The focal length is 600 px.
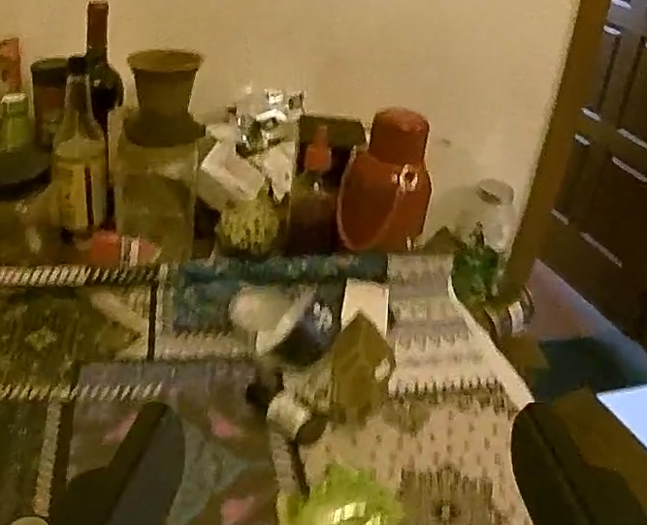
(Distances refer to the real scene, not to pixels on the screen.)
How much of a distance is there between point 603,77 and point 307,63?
1315 mm

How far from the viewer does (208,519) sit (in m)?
0.413

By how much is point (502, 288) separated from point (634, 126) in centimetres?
104.1

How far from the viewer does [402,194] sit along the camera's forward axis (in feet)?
2.084

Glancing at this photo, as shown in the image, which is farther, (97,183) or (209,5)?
(209,5)

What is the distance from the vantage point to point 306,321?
0.523m

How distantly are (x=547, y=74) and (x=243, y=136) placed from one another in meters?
0.541

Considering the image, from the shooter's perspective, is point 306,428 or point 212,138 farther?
point 212,138

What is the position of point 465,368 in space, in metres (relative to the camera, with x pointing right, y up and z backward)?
(0.144, -0.108, -0.589)

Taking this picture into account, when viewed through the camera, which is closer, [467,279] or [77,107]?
[77,107]

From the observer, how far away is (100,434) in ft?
1.523

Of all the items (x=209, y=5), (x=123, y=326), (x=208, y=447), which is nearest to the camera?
(x=208, y=447)

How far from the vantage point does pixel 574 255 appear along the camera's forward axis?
1.967 m

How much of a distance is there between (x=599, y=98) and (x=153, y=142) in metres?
1.639

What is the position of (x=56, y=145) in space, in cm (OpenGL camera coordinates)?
(-31.5, 13.7, -64.4)

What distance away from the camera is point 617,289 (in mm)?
1823

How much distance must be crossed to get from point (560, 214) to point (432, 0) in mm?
1360

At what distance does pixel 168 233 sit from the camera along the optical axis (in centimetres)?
65.6

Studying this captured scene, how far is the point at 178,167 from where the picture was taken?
0.626 m

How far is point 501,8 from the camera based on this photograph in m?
0.873

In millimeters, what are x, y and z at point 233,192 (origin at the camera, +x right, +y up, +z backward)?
(-114, 88, -741)

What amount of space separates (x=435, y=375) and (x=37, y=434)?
14.90 inches

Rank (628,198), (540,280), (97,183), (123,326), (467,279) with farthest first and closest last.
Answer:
(540,280) > (628,198) > (467,279) > (97,183) > (123,326)
